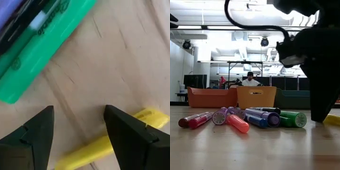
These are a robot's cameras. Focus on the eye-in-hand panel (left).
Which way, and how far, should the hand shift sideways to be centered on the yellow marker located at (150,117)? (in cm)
It's 4 centimetres right.
